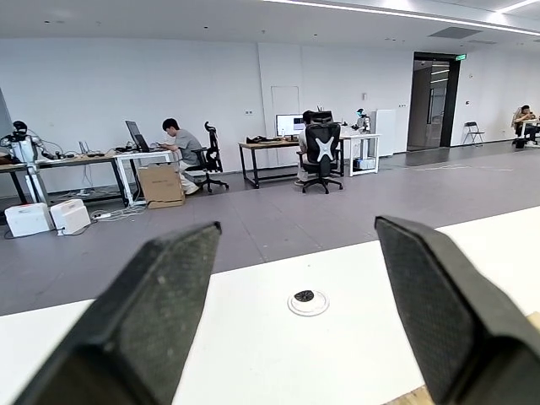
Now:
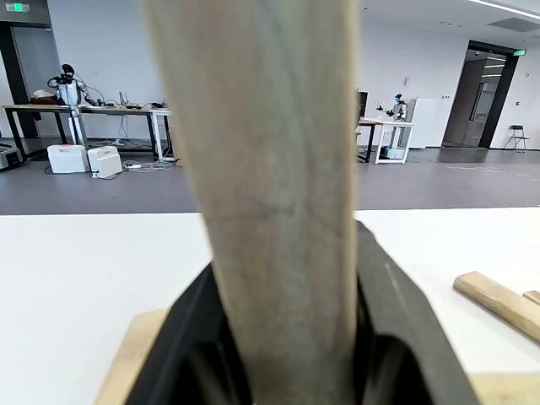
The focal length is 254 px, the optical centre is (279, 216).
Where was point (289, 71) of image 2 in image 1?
out of view
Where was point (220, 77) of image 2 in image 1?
out of view
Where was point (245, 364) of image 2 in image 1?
out of view
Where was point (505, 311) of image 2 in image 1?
out of view
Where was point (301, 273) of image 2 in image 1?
out of view
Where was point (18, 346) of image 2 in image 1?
out of view
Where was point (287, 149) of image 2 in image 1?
out of view
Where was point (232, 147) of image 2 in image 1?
out of view
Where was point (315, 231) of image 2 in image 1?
out of view
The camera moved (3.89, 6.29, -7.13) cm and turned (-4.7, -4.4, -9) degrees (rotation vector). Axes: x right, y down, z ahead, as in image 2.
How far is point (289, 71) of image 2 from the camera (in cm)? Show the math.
Same point in image 1: out of view, so can't triangulate
Depth by eye ≈ 4.1 cm
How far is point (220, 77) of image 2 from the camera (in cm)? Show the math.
Same point in image 1: out of view, so can't triangulate
Depth by eye ≈ 4.1 cm
